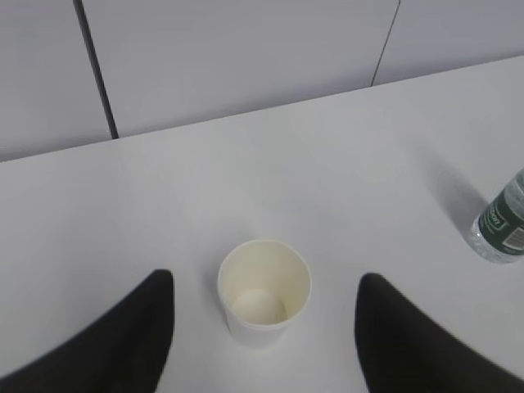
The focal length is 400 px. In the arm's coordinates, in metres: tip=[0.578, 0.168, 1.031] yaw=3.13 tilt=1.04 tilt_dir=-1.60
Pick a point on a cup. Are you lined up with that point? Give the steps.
Cup: at (264, 289)
Spot straight below the gripper: below the picture
Error right in the picture ≈ 0.005 m
Error up in the picture ≈ 0.112 m
Picture right, in the arm's axes = (cos(yaw), sin(yaw)) = (cos(3.13), sin(3.13)) = (-1.000, 0.012)
Picture up, in the arm's axes = (-sin(yaw), cos(yaw)) = (-0.012, -1.000)
Move = error right × picture right + error up × picture up = 0.005 × (-1.000, 0.012) + 0.112 × (-0.012, -1.000) = (-0.006, -0.112) m
Target = tip + move = (0.578, 0.168) + (-0.006, -0.112) = (0.572, 0.056) m
Length of the move = √((-0.006)² + (-0.112)²) = 0.112 m
Lined up (within 0.02 m)? 0.112 ≥ 0.02, so no
